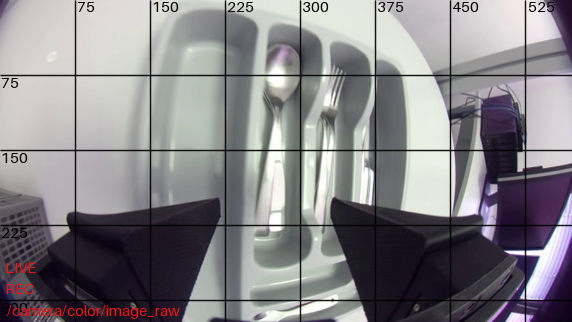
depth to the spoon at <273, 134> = 20.8 centimeters.
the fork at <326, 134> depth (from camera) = 23.1 centimeters.
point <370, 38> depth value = 28.6 centimeters.
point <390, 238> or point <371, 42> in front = Point <390, 238>.
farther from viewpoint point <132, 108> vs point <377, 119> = Point <377, 119>.
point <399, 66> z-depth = 22.0 centimeters.
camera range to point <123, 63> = 16.0 centimeters.
